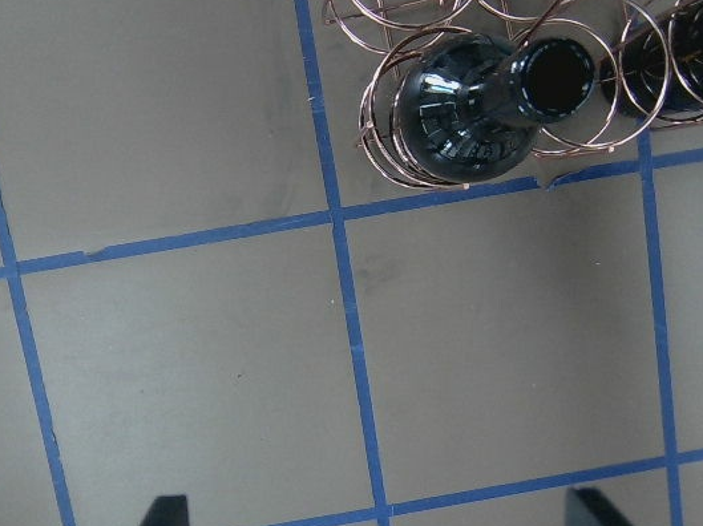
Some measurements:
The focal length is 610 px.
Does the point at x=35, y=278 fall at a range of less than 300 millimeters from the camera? no
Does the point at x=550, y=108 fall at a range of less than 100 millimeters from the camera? no
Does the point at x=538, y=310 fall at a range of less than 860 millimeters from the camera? yes
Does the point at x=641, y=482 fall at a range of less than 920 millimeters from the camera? yes
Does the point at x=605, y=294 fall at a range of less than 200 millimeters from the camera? no
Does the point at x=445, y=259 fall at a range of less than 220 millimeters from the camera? no
